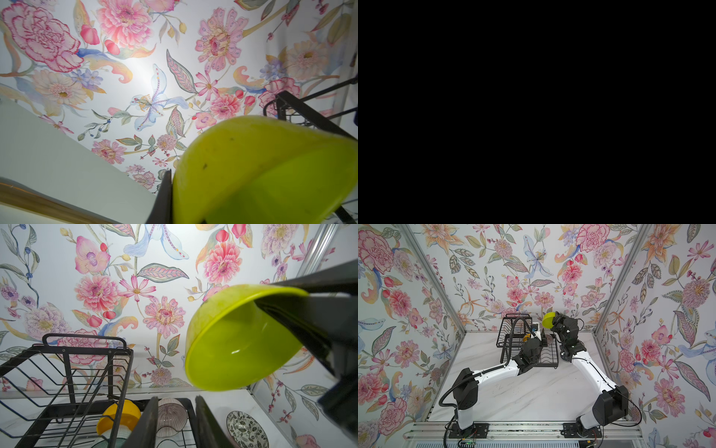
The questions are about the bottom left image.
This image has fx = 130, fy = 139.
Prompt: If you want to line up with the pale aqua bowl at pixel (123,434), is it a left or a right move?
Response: left

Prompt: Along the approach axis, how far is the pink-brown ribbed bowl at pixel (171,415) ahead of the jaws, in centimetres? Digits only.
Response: 18.6

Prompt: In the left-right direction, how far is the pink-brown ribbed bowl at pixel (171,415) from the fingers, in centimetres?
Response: left by 1.4

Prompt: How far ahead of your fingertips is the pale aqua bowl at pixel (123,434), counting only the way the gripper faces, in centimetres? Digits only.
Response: 9.0

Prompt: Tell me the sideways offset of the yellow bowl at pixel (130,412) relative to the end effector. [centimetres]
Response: left by 11.4

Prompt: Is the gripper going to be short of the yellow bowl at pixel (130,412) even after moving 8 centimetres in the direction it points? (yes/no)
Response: Yes

